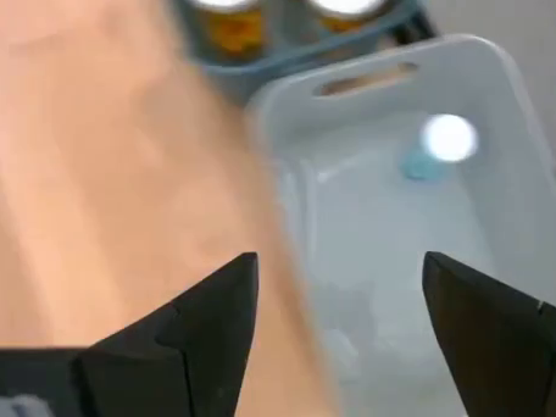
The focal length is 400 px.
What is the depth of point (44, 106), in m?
0.28
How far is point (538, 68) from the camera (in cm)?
118.6
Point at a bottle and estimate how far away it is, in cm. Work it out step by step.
Position in the image: (346, 0)
Edges: (311, 5), (384, 5)
Apparent size = 384 - 311 = 73 px
Physical size ≈ 4.2 cm
Distance from the camera = focal length × physical size / apparent size = 400 × 4.2 / 73 = 23.0 cm
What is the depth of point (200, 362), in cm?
6.4
